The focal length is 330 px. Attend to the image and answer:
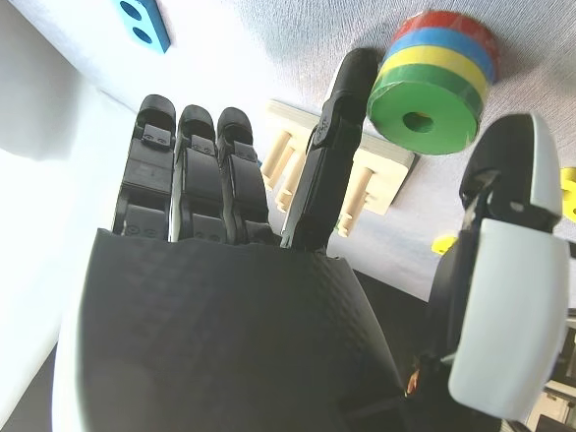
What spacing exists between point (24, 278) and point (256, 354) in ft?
1.525

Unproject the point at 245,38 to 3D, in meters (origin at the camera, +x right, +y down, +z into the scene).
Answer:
(-0.023, -0.096, 0.185)

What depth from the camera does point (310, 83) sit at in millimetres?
197

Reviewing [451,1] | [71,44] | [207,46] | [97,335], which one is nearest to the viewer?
[97,335]

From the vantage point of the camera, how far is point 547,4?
0.318 ft

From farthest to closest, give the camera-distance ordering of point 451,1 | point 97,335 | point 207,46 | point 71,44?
point 71,44
point 207,46
point 451,1
point 97,335

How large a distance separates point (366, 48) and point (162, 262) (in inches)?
5.08

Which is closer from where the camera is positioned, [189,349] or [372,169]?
[189,349]

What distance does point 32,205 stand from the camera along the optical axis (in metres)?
0.401

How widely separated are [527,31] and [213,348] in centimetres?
13.8

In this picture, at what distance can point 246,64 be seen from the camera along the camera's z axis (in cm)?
20.8

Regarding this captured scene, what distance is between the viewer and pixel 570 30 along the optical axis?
0.329ft

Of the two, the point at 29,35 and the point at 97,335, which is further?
the point at 29,35

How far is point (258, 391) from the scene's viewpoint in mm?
62

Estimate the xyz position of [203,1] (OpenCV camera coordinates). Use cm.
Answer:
(-4.2, -10.9, 17.3)

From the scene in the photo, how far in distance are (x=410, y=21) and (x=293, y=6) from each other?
55 millimetres

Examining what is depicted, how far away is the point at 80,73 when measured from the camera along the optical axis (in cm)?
36.2

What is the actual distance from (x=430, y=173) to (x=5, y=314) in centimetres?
49.4

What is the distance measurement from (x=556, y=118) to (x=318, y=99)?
0.411ft

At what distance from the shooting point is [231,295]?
0.242ft

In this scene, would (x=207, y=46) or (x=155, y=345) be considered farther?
(x=207, y=46)

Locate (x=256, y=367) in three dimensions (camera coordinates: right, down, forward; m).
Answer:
(-0.006, 0.031, 0.065)

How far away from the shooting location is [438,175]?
0.230 meters
